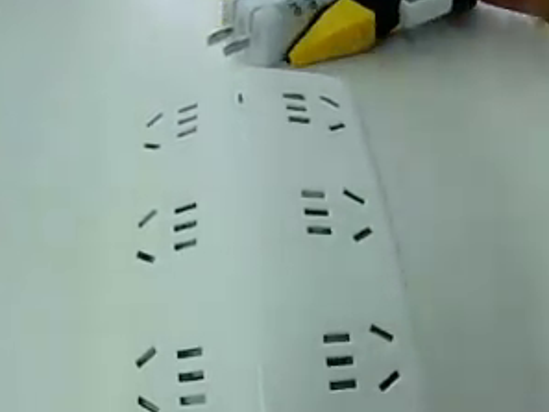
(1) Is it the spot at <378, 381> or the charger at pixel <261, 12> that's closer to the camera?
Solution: The spot at <378, 381>.
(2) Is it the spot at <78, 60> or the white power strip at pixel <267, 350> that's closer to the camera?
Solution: The white power strip at pixel <267, 350>.
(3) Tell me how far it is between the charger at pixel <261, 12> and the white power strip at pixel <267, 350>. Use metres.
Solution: 0.157 m.
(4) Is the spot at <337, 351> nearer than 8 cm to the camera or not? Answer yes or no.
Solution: No.
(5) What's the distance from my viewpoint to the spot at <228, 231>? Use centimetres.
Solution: 12.0 cm.
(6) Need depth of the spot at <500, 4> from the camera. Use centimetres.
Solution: 22.5 cm.
